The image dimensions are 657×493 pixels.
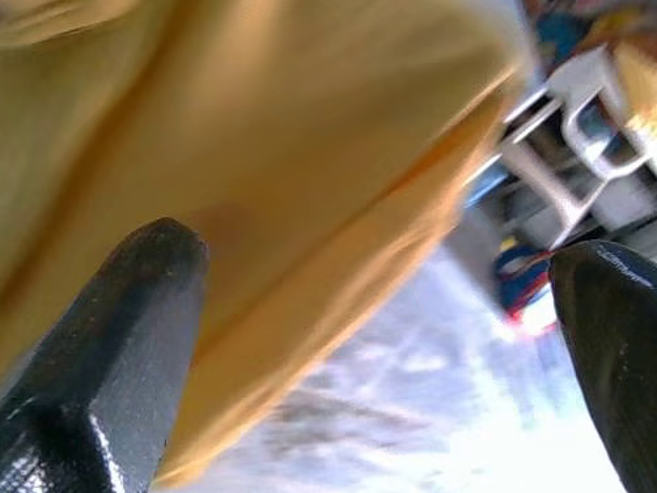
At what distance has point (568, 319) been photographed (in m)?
0.093

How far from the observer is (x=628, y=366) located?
0.251ft

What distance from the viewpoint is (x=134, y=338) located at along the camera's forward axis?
65mm

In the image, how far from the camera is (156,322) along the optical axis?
70 millimetres

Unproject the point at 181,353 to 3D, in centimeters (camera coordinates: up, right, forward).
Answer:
(-1.6, -2.3, 8.1)

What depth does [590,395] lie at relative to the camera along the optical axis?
0.089 meters

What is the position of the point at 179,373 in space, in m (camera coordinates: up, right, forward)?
(-0.020, -0.023, 0.082)

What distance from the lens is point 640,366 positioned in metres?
0.074

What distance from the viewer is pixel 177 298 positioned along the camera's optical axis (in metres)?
0.074

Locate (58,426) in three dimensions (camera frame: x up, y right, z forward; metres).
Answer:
(-0.018, -0.028, 0.054)

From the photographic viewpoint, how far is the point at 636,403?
7.5 cm

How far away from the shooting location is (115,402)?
6.1cm
